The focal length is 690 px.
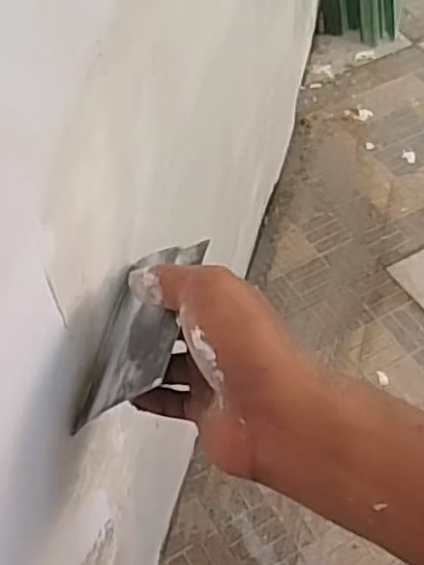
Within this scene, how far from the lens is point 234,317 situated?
0.285m

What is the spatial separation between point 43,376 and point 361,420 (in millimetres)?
146

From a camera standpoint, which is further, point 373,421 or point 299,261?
point 299,261

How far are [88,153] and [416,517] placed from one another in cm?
21.0

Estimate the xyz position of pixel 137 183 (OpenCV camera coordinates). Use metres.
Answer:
(-0.042, -0.056, 0.397)

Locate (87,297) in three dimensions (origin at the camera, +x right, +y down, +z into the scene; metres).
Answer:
(-0.064, 0.008, 0.357)

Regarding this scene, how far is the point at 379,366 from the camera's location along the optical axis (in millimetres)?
884

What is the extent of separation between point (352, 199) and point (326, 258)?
12.3cm

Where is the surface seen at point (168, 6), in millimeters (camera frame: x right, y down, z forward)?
(-23, -151, 386)

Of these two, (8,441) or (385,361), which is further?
(385,361)

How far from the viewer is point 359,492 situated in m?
0.271

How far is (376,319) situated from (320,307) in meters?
0.075

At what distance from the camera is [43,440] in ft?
1.103

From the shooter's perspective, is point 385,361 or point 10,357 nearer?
point 10,357

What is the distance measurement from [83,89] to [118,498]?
32.2 centimetres

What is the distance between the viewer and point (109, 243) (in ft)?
1.226

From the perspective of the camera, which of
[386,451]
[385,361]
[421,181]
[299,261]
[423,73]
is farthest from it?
[423,73]

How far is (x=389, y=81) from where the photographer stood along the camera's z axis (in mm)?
1227

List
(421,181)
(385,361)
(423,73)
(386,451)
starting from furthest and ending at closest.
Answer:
(423,73)
(421,181)
(385,361)
(386,451)

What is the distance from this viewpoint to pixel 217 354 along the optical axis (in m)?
0.285

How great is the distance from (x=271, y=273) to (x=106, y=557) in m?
0.534

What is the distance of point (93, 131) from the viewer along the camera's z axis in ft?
1.057

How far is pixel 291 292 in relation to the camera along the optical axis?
947mm
